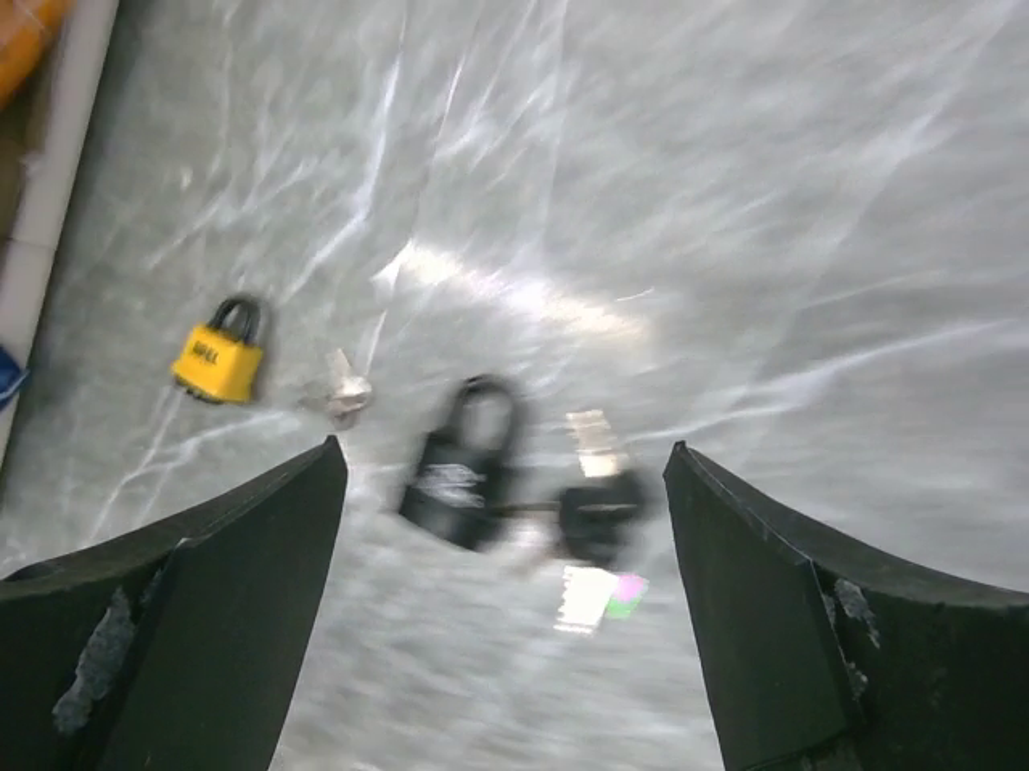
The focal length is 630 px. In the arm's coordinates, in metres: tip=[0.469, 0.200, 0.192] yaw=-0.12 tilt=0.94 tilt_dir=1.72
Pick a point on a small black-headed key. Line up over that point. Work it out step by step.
Small black-headed key: pixel (598, 509)
Spot straight below the gripper: (643, 423)
Gap right in the image ≈ -0.020 m
Gap up in the image ≈ -0.043 m
Image right, in the arm's axes = (cos(yaw), sin(yaw)) = (cos(-0.12), sin(-0.12)) = (0.993, -0.120)
Image up, in the arm's axes = (-sin(yaw), cos(yaw)) = (0.120, 0.993)
Move = gap right × image right + gap up × image up = -0.020 × (0.993, -0.120) + (-0.043) × (0.120, 0.993) = (-0.025, -0.040) m
New position = tip + move = (0.469, 0.200) + (-0.025, -0.040) = (0.444, 0.160) m
Distance to move = √((-0.025)² + (-0.040)²) = 0.047 m
Lined up already (within 0.02 m)? 0.047 ≥ 0.02, so no
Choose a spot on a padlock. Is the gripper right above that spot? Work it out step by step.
Padlock: pixel (455, 493)
Spot straight below the gripper: (643, 423)
Gap right in the image ≈ -0.092 m
Gap up in the image ≈ -0.037 m
Image right, in the arm's axes = (cos(yaw), sin(yaw)) = (cos(-0.12), sin(-0.12)) = (0.993, -0.120)
Image up, in the arm's axes = (-sin(yaw), cos(yaw)) = (0.120, 0.993)
Move = gap right × image right + gap up × image up = -0.092 × (0.993, -0.120) + (-0.037) × (0.120, 0.993) = (-0.096, -0.026) m
New position = tip + move = (0.469, 0.200) + (-0.096, -0.026) = (0.373, 0.174) m
Distance to move = √((-0.096)² + (-0.026)²) = 0.099 m
Lined up (within 0.02 m)? 0.099 ≥ 0.02, so no
